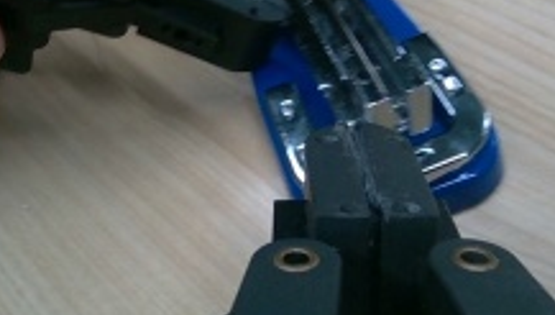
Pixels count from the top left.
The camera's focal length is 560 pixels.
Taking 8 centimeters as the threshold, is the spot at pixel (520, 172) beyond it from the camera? yes
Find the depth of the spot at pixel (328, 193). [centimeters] 8.1 centimeters
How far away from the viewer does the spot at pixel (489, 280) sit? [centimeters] 6.5 centimeters
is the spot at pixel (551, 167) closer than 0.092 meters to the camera no
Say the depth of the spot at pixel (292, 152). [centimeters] 14.9 centimeters
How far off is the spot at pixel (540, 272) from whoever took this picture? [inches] 5.1 inches
